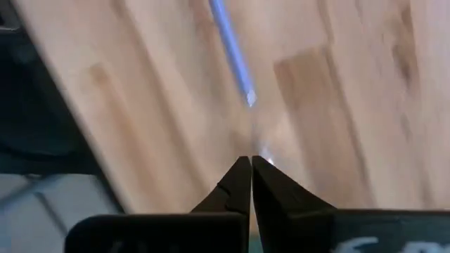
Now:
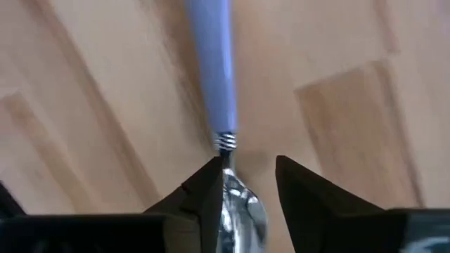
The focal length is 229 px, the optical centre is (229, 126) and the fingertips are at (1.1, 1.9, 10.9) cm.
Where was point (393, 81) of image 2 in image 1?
[333, 59]
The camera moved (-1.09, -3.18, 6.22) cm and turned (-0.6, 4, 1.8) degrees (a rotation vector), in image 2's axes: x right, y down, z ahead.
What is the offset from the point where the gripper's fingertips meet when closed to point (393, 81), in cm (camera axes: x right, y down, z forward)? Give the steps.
Match in image 1: (333, 59)
Lens distortion: small
Without the rotation = (333, 59) rotated by (0.6, -4, -1.8) degrees = (312, 55)
Shift in x = 312 - 393 = -81 px
Pixels from centre = 312 - 229 = 83 px
Depth = (focal length * move right - pixels from centre * move ahead) / shift = (229 * (-1.09) - 83 * 6.22) / (-81) = (-249.61 - 516.26) / (-81) = -765.87 / (-81) = 9.5 cm
Right of the camera = (x - centre x) * depth / focal length = (393 - 229) * 9.5 / 229 = 6.8 cm
Down from the camera = (y - centre y) * depth / focal length = (81 - 126) * 9.5 / 229 = -1.9 cm
From the fingertips = (right, down, depth) - fingertips = (6.8, -1.9, 9.5) - (1.1, 1.9, 10.9) = (5.7, -3.8, -1.4) cm
Between the fingers? no
